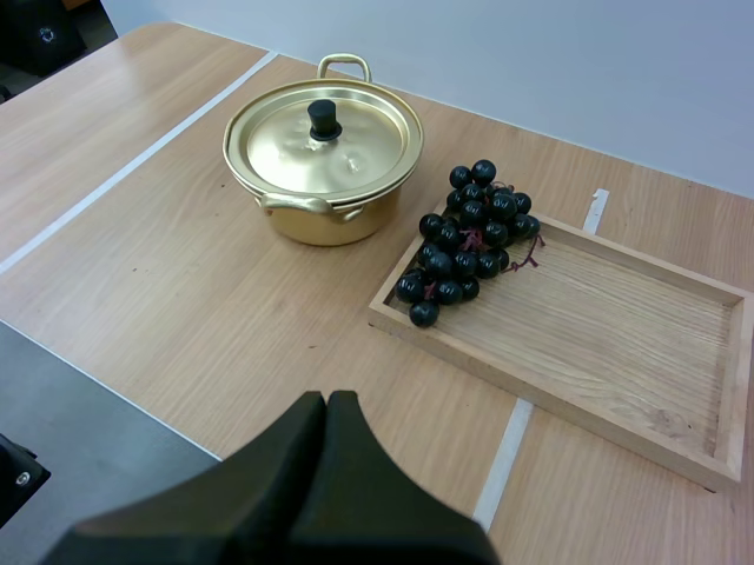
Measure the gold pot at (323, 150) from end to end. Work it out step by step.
Actual span ≈ 16.3 cm
Edges: (281, 87), (385, 223)
Span in pixels = √((385 - 281)² + (223 - 87)²) = 171 px
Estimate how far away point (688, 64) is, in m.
0.396
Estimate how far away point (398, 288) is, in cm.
33.2
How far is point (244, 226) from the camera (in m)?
0.427
